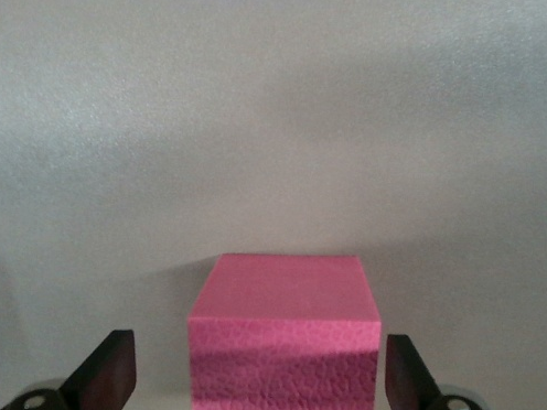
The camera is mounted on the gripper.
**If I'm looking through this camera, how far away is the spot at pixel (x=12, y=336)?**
0.206 m

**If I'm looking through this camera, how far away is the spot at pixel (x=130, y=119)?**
0.179 m

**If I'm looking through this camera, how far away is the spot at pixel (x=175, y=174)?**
0.183 m

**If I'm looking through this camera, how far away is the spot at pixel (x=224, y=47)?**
0.170 m

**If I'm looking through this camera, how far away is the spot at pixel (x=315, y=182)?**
0.180 m

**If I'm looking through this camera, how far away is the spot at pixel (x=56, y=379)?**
0.209 m

